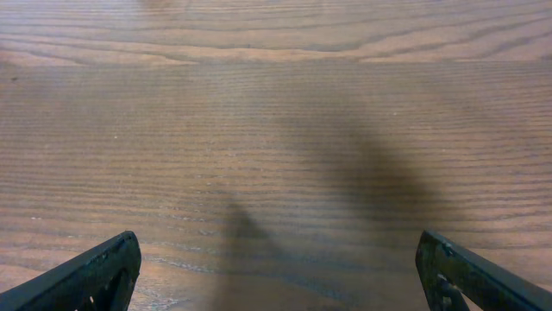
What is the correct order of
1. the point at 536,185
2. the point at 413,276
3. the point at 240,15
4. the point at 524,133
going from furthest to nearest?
the point at 240,15 > the point at 524,133 > the point at 536,185 > the point at 413,276

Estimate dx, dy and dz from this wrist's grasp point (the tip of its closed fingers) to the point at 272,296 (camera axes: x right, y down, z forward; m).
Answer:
(0.000, 0.038, 0.048)

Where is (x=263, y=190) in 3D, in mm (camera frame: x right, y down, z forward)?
(-6, 22, 174)

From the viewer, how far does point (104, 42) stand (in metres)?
0.268

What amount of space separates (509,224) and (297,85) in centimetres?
16.1

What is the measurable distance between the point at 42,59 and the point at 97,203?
179 mm

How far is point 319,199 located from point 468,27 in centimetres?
22.0

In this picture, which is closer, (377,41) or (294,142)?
(294,142)

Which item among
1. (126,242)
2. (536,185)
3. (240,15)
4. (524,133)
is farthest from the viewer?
(240,15)

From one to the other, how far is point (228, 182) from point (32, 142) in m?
0.156

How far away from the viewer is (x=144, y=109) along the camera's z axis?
21.7cm

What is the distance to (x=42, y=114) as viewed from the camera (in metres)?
0.221

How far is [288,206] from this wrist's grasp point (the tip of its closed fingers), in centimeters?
7.3

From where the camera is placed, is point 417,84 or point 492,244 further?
point 417,84

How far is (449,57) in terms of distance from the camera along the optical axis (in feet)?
0.751

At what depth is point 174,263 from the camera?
0.154m

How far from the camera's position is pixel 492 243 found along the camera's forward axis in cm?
15.0

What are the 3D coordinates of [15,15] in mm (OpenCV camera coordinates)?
(-283, -152, 305)

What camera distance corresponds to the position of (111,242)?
0.083 meters

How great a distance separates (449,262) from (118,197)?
0.586 feet

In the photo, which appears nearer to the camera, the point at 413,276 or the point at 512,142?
the point at 413,276

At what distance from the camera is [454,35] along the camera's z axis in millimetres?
243

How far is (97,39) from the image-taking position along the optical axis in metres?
0.271

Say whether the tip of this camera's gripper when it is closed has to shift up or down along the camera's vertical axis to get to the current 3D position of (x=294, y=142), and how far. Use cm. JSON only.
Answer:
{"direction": "up", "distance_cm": 4.3}

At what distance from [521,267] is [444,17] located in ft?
0.722

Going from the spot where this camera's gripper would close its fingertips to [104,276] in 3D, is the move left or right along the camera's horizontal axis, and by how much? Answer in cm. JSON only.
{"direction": "left", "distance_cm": 4.7}

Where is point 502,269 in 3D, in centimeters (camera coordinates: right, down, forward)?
(5.6, 2.8, 6.8)
